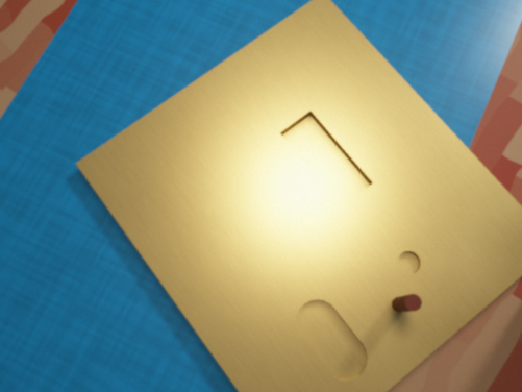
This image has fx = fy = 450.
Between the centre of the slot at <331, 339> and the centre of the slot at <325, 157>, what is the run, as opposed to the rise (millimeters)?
105
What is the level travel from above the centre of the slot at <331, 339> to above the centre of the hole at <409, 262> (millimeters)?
62
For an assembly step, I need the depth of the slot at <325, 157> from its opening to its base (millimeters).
7
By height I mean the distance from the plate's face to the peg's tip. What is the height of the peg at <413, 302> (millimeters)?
29
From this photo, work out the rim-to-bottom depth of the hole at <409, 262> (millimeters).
4
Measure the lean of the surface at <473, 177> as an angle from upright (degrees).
90
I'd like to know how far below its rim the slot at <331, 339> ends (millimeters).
4
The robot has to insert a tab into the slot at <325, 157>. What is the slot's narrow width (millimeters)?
24
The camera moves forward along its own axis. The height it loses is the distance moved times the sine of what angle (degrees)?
74
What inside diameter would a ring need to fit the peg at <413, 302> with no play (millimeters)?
8
